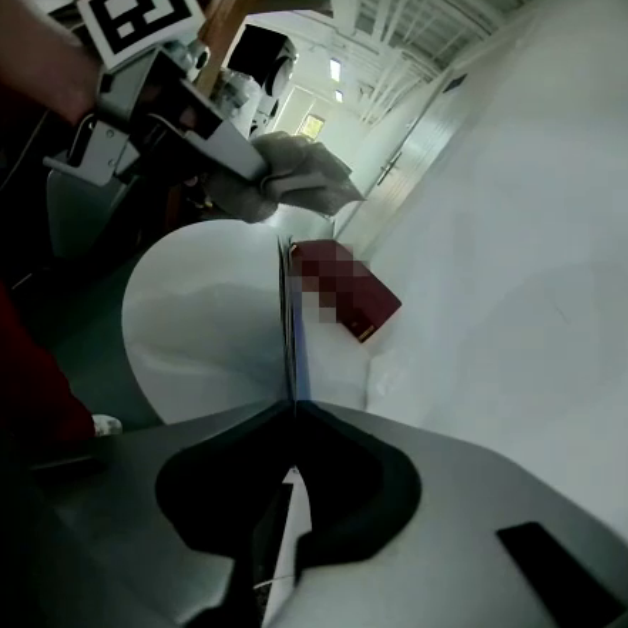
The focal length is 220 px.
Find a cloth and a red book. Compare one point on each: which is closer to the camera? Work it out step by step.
Cloth: at (308, 178), depth: about 17.5 cm
Red book: at (345, 286), depth: about 38.0 cm
Comparison: 17.5 < 38.0
Answer: cloth
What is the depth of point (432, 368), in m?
0.40
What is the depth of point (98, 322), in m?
0.80
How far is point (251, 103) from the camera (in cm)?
132.4
